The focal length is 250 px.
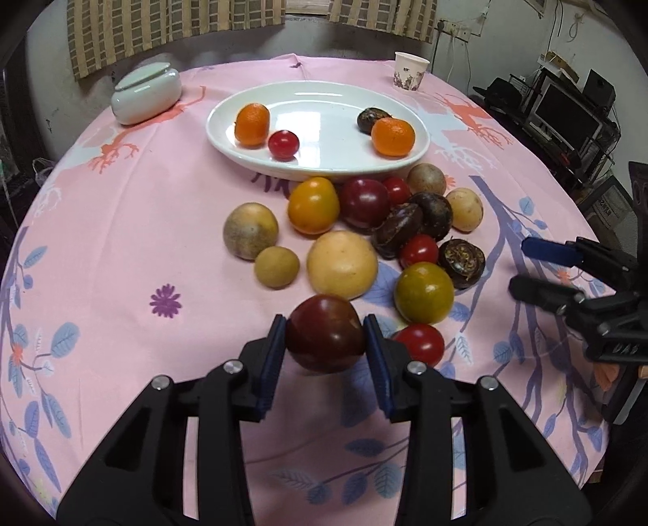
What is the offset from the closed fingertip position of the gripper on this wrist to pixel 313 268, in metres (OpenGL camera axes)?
(-0.006, 0.028, -0.020)

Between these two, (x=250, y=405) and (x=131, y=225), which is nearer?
(x=250, y=405)

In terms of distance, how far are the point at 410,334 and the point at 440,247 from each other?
0.271ft

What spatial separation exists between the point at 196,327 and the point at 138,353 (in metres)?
0.049

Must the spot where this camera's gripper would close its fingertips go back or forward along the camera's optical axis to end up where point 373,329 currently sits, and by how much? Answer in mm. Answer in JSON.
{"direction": "back", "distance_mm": 25}

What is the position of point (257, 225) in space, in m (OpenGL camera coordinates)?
(-0.044, 0.021, -0.159)

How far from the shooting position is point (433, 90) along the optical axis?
0.452m

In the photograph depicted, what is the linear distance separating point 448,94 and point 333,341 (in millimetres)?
621

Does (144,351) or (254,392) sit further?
(144,351)

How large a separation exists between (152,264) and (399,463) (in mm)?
218

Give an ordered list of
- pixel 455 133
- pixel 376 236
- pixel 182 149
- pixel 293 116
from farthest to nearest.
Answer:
pixel 455 133, pixel 293 116, pixel 182 149, pixel 376 236

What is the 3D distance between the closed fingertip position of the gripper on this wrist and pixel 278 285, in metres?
0.042

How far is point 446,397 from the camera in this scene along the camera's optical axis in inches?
2.39

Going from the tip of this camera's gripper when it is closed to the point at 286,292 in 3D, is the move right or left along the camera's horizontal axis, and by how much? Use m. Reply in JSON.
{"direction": "left", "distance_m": 0.025}

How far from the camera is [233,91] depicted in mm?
329

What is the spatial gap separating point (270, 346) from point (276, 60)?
0.655m

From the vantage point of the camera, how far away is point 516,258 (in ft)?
0.653

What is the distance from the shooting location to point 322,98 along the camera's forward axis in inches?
12.44

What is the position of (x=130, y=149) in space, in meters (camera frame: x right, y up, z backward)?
(-0.261, 0.145, -0.236)

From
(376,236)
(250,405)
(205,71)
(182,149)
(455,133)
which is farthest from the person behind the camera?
(205,71)

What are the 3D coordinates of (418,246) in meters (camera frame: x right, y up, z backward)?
(0.065, 0.007, -0.164)

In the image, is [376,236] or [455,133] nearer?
[376,236]

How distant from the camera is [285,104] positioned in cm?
30.0

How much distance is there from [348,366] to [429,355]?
48mm

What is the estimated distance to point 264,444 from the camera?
0.347ft

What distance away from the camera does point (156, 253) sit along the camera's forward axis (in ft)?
0.541

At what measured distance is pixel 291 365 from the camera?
0.136 m
